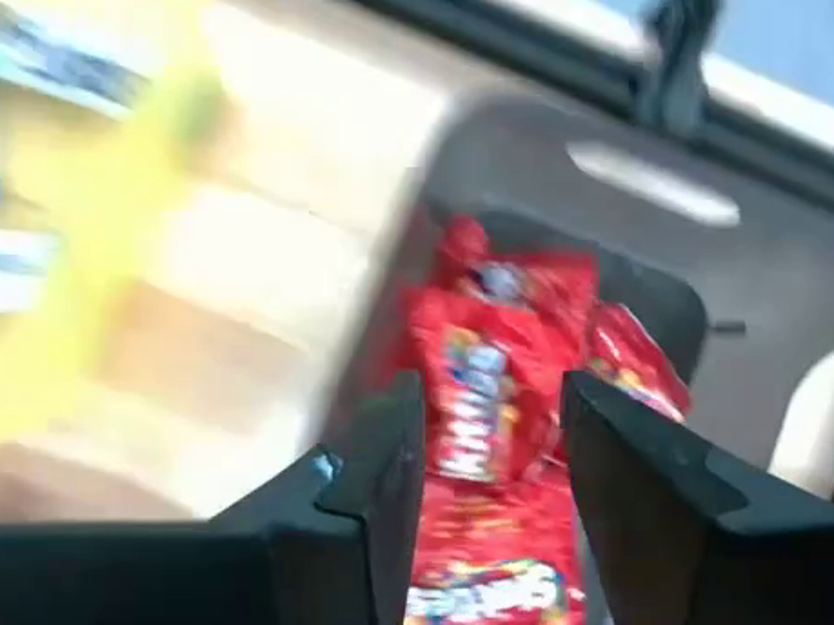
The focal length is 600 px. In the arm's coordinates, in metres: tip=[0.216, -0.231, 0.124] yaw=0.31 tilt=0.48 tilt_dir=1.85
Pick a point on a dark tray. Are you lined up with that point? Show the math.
Dark tray: pixel (818, 306)
Spot straight below the gripper: (475, 386)
Offset right in the picture ≈ 0.149 m
Offset up in the picture ≈ 0.033 m
Picture right, in the arm's axes = (cos(yaw), sin(yaw)) = (cos(0.31), sin(0.31)) = (0.952, 0.305)
Picture up, in the arm's axes = (-sin(yaw), cos(yaw)) = (-0.305, 0.952)
Move = offset right × picture right + offset up × picture up = 0.149 × (0.952, 0.305) + 0.033 × (-0.305, 0.952) = (0.132, 0.077) m
New position = tip + move = (0.216, -0.231) + (0.132, 0.077) = (0.348, -0.154) m
Distance to move = √(0.132² + 0.077²) = 0.153 m
Lined up (within 0.02 m)? 0.153 ≥ 0.02, so no
